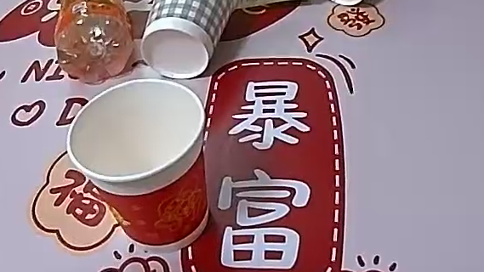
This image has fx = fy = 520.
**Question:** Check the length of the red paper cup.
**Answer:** Physically, the red paper cup is about 8.9 cm in length.

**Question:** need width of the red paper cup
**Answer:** Edge to edge, the red paper cup spans 6.3 cm.

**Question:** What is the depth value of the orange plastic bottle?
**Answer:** Measured from the camera, the orange plastic bottle is 37.3 cm away.

